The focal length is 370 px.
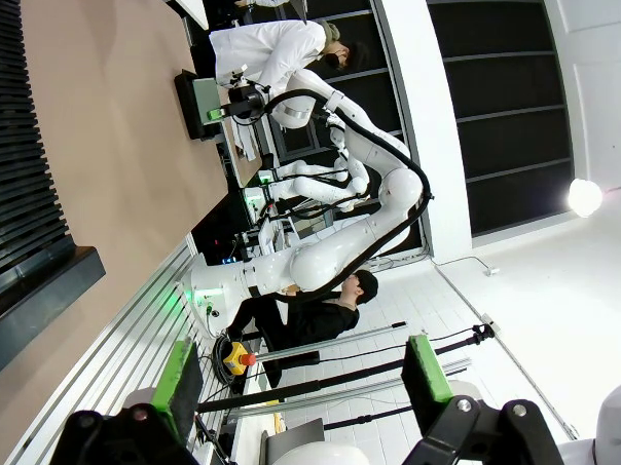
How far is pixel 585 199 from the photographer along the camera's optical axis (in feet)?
8.417

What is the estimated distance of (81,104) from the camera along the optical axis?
390 millimetres

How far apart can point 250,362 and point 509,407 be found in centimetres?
105.6

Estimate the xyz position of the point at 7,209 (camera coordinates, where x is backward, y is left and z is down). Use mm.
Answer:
(-219, 233, -19)

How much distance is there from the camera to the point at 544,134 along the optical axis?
4.930 meters

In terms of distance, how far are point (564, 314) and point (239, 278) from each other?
3.861 metres

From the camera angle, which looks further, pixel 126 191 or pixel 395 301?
pixel 395 301

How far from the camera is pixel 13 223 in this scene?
0.735ft

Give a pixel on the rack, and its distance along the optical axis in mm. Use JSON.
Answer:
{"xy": [17, 194], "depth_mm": 235}

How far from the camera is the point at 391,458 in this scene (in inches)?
95.51

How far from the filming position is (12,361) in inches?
8.18

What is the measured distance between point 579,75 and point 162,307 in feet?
20.006

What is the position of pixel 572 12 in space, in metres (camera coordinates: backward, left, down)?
(-3.748, -3.821, -3.234)

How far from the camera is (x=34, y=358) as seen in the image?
0.234 m

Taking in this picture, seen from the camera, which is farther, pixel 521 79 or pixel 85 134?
pixel 521 79

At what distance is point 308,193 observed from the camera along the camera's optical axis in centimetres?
218.2

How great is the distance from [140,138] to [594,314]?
438.8cm

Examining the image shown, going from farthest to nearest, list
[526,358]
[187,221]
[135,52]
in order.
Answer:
[526,358]
[187,221]
[135,52]
